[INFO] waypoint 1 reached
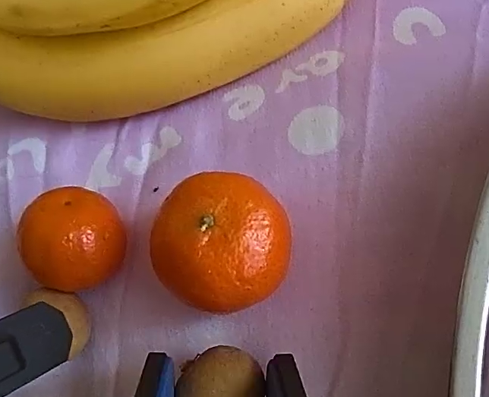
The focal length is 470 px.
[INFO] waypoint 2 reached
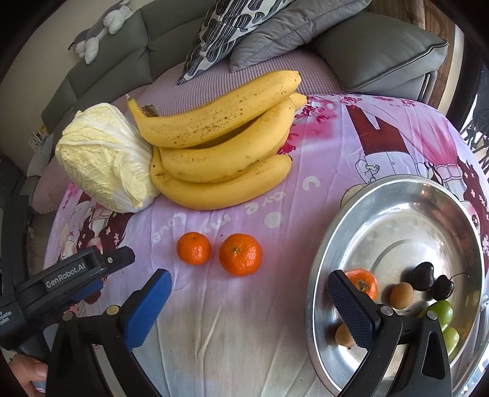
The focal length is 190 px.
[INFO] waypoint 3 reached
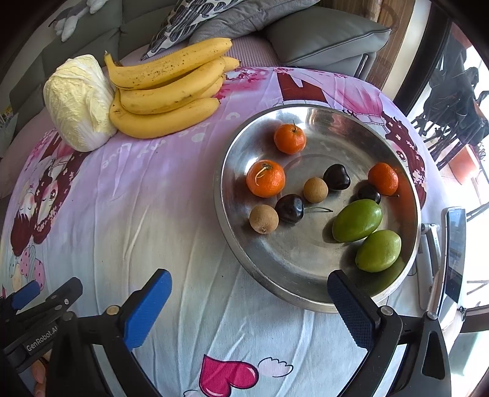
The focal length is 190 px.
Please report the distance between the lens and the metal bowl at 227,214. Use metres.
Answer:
By my estimate, the metal bowl at 227,214 is 0.169 m from the camera.
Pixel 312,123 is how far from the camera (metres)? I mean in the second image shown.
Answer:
From where the picture was taken, pixel 312,123 is about 0.266 m away.
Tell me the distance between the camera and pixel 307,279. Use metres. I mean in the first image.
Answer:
The depth of pixel 307,279 is 0.153 m.
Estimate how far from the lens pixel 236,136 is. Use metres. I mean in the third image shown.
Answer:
From the lens, pixel 236,136 is about 0.198 m away.
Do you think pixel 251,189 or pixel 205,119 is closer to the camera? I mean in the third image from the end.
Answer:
Of pixel 251,189 and pixel 205,119, the lower depth value goes to pixel 251,189.
